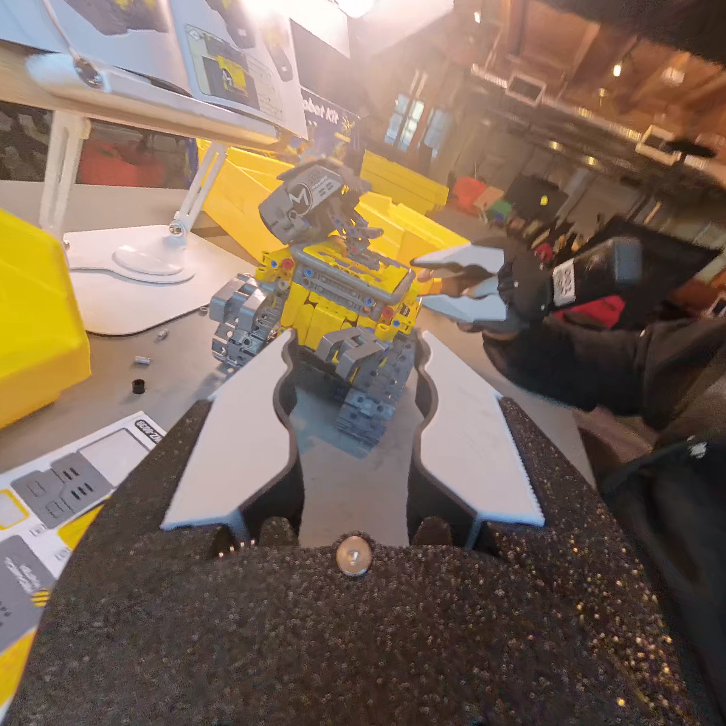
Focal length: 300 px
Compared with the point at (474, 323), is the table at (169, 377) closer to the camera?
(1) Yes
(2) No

(1)

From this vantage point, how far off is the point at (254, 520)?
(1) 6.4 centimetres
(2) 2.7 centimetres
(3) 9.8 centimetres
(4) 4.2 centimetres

(1)

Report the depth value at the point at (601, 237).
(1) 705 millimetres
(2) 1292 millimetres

(2)

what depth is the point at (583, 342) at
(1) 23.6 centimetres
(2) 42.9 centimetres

(2)

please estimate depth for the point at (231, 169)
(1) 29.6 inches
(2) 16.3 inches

(2)

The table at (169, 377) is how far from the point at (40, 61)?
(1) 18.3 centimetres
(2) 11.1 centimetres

(1)

